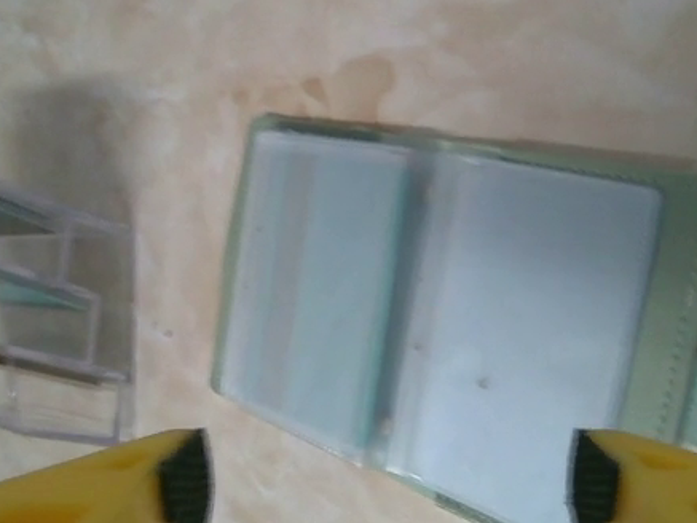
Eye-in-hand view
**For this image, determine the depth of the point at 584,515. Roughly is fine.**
4 inches

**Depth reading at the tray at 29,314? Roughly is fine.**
13 inches

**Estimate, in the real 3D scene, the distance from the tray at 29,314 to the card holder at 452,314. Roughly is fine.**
10 inches

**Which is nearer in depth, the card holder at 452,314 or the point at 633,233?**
The point at 633,233

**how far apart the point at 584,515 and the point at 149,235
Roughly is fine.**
9 inches

